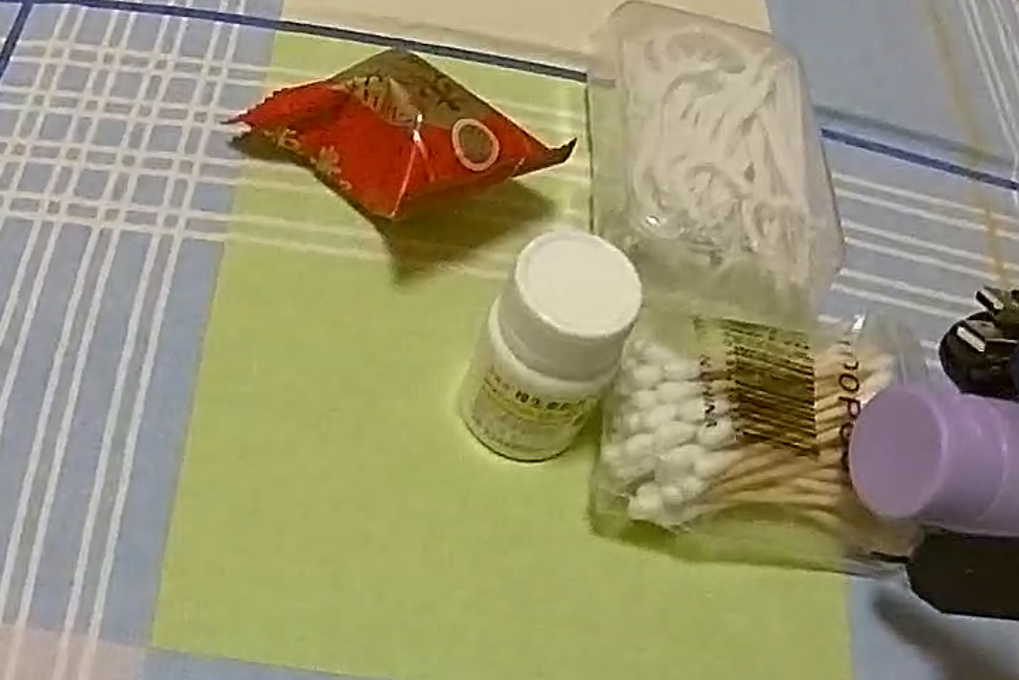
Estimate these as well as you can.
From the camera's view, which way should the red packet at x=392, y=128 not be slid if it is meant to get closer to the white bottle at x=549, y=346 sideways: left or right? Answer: Left.
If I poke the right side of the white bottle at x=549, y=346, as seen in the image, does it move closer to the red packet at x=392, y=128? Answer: Yes.
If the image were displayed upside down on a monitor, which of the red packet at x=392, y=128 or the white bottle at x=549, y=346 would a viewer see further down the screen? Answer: The red packet.
